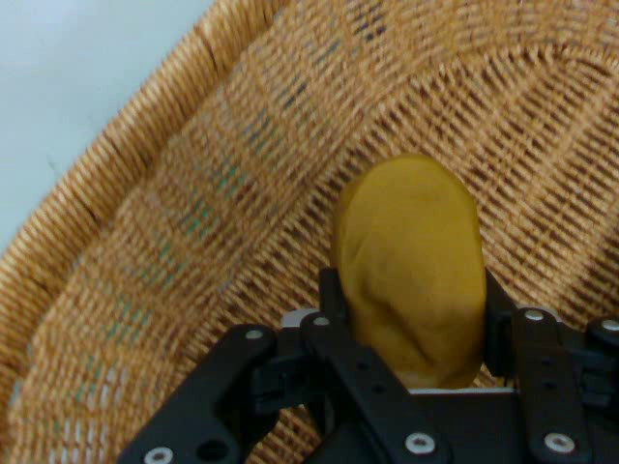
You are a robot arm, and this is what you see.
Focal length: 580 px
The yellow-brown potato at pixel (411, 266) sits 167mm from the camera.
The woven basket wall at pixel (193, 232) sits 226mm from the camera.
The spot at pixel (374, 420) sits 100mm from the camera.
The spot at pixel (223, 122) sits 217mm from the camera.
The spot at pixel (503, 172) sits 237mm from the camera.
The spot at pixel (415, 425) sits 98mm from the camera.
